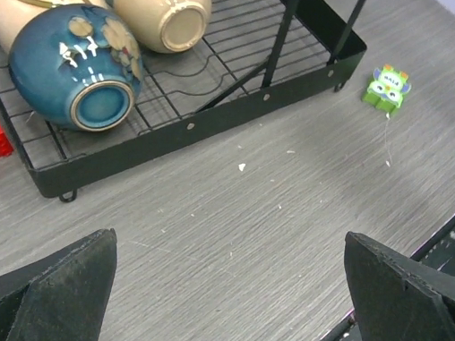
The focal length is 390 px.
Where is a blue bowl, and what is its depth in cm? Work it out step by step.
Position in the image: (75, 64)
Edge pixels: (31, 105), (129, 31)
Apparent size = √((129 − 31)² + (105 − 31)²) = 123 px
Physical size ≈ 11.1 cm
Distance = focal length × physical size / apparent size = 390 × 11.1 / 123 = 35.2 cm
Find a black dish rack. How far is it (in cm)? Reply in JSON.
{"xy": [279, 51], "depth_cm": 37.1}
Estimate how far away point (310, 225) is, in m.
0.417
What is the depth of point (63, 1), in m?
0.352
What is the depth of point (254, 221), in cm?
40.9
